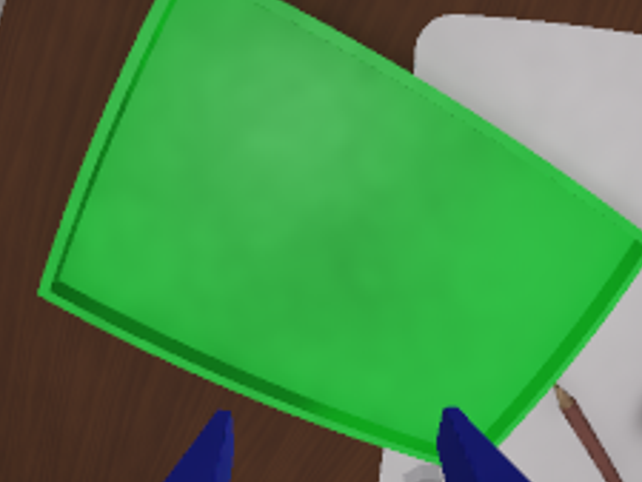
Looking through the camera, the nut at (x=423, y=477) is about 24.4 cm away.
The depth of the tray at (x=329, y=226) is 19.5 cm.
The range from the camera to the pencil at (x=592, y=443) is 24.7 cm.
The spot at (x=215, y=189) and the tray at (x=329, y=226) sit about 4.4 cm from each other.
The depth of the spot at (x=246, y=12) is 16.3 cm.
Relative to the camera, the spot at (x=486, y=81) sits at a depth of 17.9 cm.
